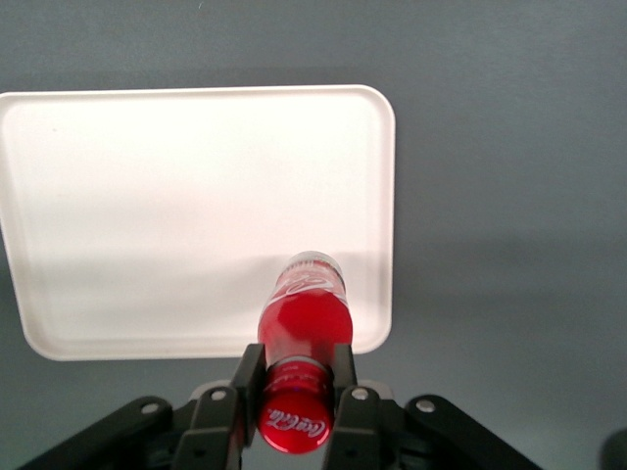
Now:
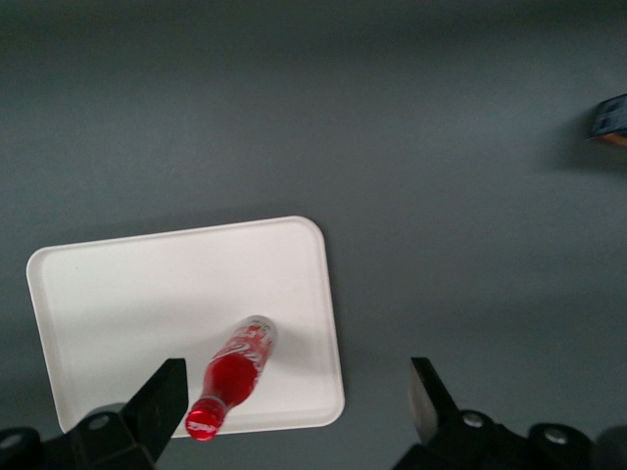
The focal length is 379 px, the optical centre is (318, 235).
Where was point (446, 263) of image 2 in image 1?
[534, 168]
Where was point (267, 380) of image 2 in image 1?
hidden
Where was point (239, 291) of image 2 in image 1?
[278, 178]
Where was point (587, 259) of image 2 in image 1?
out of view
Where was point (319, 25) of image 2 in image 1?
out of view
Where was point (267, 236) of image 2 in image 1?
[323, 109]
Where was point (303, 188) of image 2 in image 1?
[376, 49]
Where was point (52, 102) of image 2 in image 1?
out of view
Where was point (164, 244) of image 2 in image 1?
[182, 106]
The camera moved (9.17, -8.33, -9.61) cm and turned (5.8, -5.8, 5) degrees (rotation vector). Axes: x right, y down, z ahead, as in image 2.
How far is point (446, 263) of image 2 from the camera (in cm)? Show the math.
Same point in image 1: (534, 168)
Lens distortion: small
With the camera's turn undone = (534, 168) rotated by (-5.8, 5.8, -5) degrees = (579, 183)
Parallax in x = 579 − 446 = 133 px
Pixels from centre = 579 − 318 = 261 px
Depth = (focal length × move right − pixels from centre × move ahead) / parallax = (379 × 9.17 − 261 × (-9.61)) / 133 = (3475.43 − (-2508.21)) / 133 = 5983.64 / 133 = 45.0 cm
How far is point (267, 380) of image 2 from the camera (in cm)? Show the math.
Same point in image 1: hidden, so can't triangulate
Depth ≈ 47.3 cm
